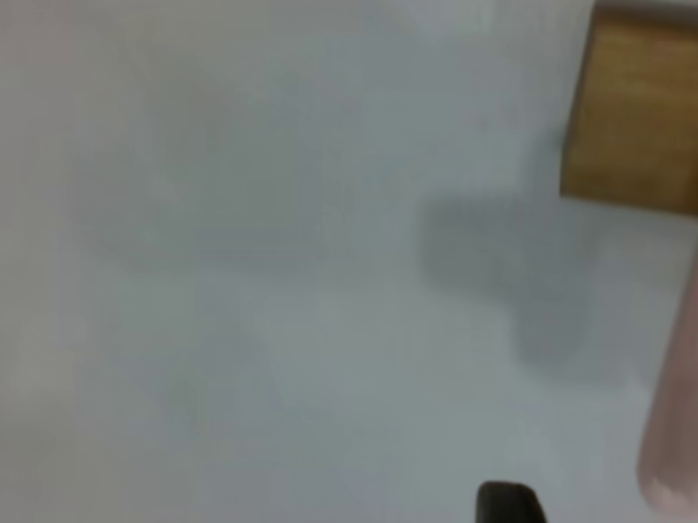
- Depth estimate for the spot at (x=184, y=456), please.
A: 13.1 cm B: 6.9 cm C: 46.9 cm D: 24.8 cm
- D
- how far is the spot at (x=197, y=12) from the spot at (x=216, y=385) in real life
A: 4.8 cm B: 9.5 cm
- B
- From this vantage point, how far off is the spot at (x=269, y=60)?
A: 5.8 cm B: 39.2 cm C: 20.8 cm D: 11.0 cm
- C
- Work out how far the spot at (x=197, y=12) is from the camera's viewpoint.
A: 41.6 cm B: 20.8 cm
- B
